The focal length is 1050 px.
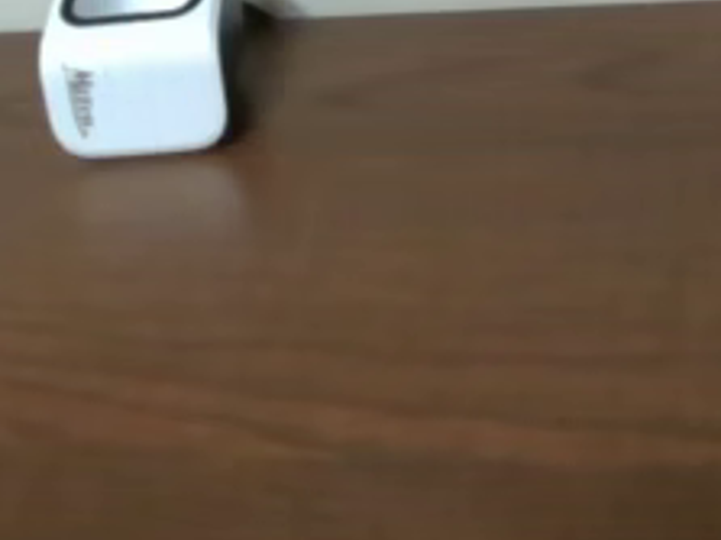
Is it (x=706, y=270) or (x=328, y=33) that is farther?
(x=328, y=33)

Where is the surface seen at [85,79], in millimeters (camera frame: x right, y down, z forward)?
(-129, -90, 483)

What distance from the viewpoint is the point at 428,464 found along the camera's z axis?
333mm

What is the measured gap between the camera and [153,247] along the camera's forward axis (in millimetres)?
446

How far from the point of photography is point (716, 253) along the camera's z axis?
1.308ft

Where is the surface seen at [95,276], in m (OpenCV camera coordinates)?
(-0.110, 0.002, 0.436)

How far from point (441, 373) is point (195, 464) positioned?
0.286 ft

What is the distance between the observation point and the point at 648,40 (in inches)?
21.55

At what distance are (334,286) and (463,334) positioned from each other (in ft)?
0.193

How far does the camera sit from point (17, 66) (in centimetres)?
62.3

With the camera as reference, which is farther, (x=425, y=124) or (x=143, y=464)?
(x=425, y=124)

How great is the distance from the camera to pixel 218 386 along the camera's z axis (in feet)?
1.218

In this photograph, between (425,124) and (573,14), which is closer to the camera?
(425,124)

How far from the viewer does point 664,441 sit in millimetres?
327

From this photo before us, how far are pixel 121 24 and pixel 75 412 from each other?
0.657ft

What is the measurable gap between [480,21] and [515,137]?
13.8 centimetres

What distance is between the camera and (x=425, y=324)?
38.5 centimetres
